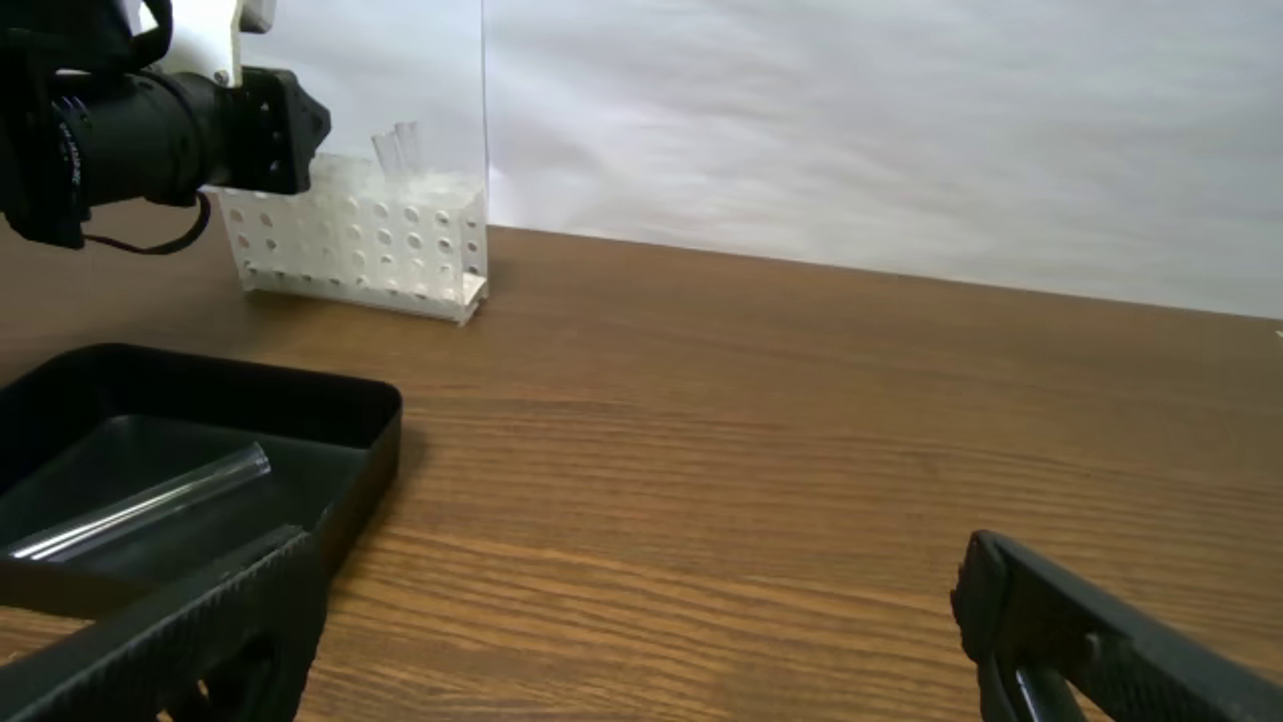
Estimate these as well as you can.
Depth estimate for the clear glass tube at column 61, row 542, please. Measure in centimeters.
29.5 cm
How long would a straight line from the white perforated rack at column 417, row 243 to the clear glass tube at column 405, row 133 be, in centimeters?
18.7 cm
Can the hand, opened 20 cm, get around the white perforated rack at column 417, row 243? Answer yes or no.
Yes
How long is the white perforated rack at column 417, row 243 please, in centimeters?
19.1 cm
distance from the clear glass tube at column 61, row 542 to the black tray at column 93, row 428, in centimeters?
8.1 cm
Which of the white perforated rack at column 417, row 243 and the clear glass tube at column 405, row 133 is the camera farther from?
The clear glass tube
